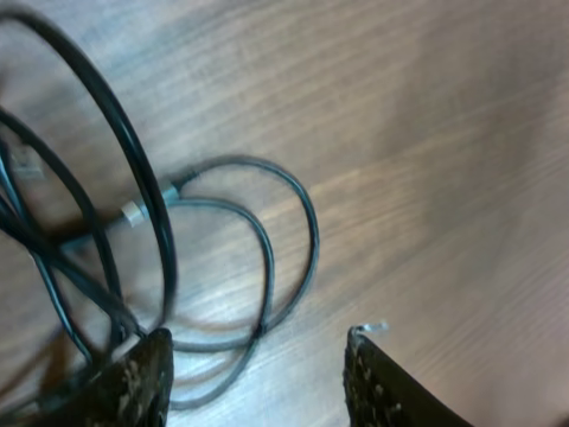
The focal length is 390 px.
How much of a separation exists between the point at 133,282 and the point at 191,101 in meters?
0.101

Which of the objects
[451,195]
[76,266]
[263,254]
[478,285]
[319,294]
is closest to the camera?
[76,266]

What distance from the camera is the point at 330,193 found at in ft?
0.807

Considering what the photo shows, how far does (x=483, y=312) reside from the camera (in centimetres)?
33.9

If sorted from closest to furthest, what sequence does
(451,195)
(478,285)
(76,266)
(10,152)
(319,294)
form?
(10,152)
(76,266)
(319,294)
(451,195)
(478,285)

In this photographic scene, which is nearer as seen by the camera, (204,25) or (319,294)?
(204,25)

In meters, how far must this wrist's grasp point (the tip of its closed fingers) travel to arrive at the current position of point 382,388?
0.036

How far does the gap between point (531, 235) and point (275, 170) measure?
0.256 meters

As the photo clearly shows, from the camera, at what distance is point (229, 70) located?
203 millimetres

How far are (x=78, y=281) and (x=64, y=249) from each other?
0.018 meters

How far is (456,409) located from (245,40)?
1.156ft

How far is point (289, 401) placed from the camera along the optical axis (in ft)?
0.872

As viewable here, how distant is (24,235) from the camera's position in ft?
0.563

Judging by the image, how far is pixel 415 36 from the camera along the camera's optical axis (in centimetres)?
25.0

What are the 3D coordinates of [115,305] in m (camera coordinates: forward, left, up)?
(0.199, 0.090, -0.049)

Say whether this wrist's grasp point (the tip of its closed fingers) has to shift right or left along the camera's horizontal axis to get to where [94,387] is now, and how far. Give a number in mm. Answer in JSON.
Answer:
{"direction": "left", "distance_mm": 26}

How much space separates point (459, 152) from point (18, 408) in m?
0.318

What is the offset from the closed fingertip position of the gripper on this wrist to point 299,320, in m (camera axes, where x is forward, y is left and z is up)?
(0.161, -0.015, -0.037)

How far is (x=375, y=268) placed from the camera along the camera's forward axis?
0.902ft

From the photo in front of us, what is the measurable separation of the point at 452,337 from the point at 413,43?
0.766 ft

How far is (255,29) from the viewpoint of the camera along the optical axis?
0.205m

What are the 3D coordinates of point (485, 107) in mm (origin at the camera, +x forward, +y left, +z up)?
(290, -148, 78)

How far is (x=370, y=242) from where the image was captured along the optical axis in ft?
0.879

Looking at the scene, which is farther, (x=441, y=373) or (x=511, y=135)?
(x=441, y=373)

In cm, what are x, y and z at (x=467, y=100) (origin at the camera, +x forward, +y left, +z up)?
(28.1, -13.1, 8.1)

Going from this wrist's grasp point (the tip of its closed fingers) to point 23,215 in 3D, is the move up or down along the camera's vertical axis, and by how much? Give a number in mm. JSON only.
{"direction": "up", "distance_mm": 33}
